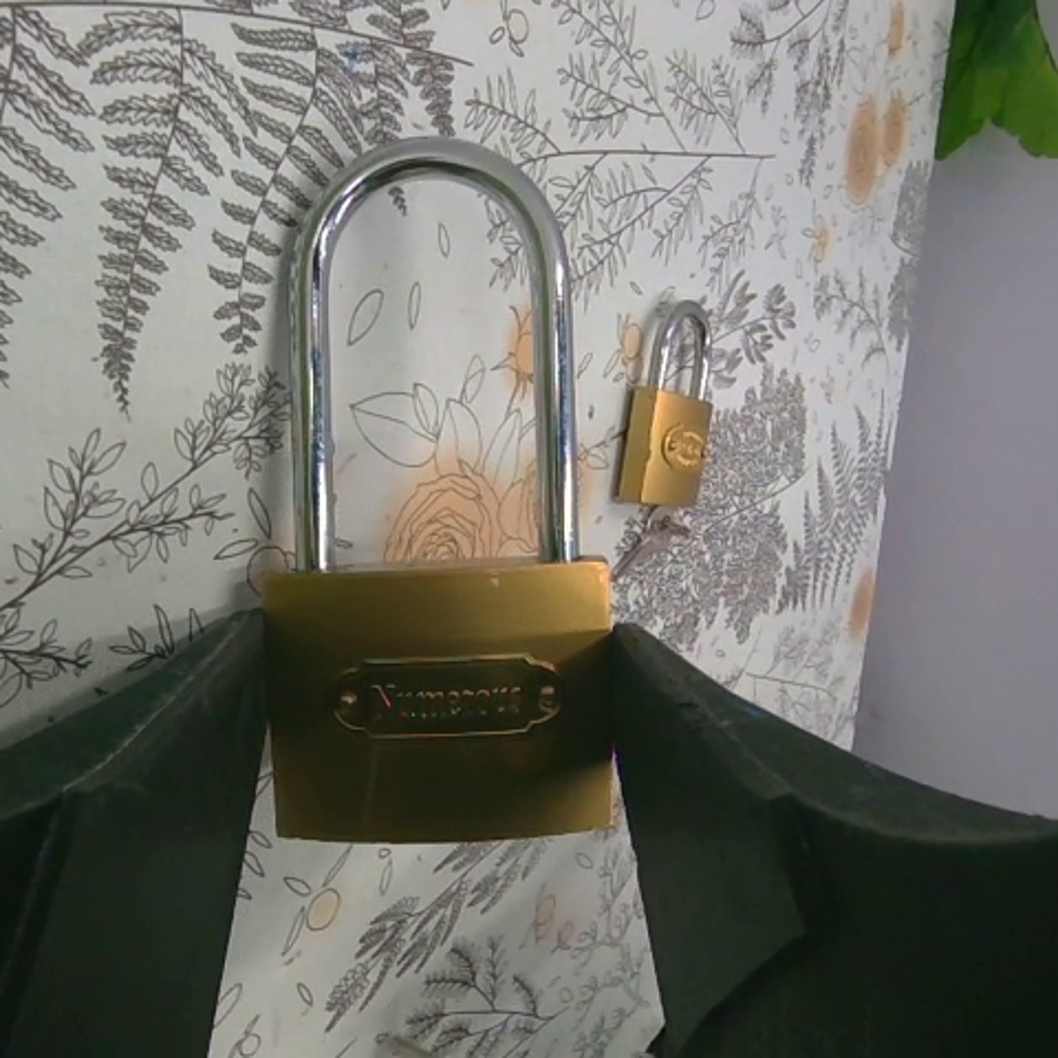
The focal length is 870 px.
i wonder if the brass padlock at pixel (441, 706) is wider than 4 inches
no
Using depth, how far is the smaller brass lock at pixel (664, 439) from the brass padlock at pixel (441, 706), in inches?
Estimated: 5.0 inches.
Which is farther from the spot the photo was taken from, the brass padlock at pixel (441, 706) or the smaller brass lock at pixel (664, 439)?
The smaller brass lock is the farther one.
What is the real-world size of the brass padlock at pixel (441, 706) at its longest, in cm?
11.5 centimetres.
